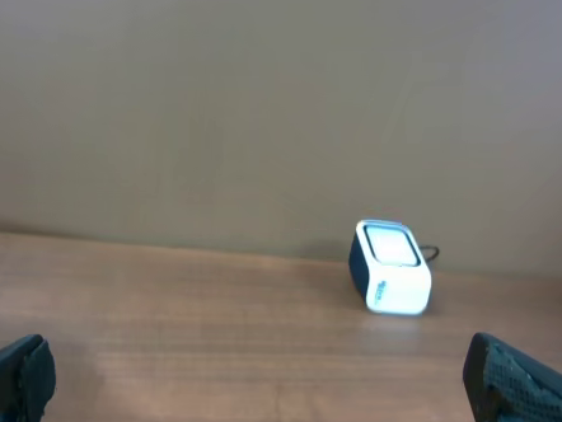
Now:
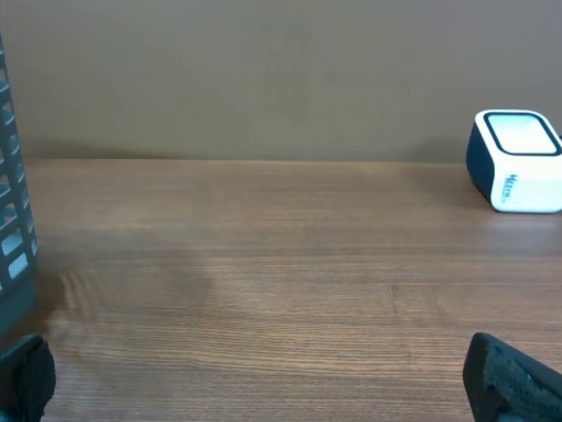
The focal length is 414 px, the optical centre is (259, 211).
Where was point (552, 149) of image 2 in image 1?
[413, 260]
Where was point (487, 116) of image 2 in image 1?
[366, 227]
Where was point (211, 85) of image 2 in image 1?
[123, 173]
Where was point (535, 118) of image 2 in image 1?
[403, 233]
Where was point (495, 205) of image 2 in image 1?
[369, 306]
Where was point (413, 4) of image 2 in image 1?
[310, 128]
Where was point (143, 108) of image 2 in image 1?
[50, 186]
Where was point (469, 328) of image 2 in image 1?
out of view
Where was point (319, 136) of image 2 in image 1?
[223, 229]
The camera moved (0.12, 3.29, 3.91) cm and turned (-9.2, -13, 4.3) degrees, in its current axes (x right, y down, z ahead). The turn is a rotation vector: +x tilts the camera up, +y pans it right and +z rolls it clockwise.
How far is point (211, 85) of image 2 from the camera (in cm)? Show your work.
Same point in image 1: (123, 173)
Lens distortion: small
Without the rotation = (123, 173) rotated by (9.2, 13, -4.3) degrees = (215, 114)
Disparity in y = 114 - 85 = 29 px
Pixels from centre = 114 - 211 = -97 px
Depth = (focal length · move down - pixels from centre · move ahead) / disparity = (414 · 3.29 - (-97) · 3.91) / 29 = (1362.06 - (-379.27)) / 29 = 1741.33 / 29 = 60.0 cm
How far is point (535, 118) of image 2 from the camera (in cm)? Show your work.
Same point in image 1: (403, 233)
Lens distortion: small
Without the rotation = (403, 233) rotated by (9.2, 13, -4.3) degrees = (520, 149)
Disparity in y = 149 - 118 = 31 px
Pixels from centre = 149 - 211 = -62 px
Depth = (focal length · move down - pixels from centre · move ahead) / disparity = (414 · 3.29 - (-62) · 3.91) / 31 = (1362.06 - (-242.42)) / 31 = 1604.48 / 31 = 51.8 cm
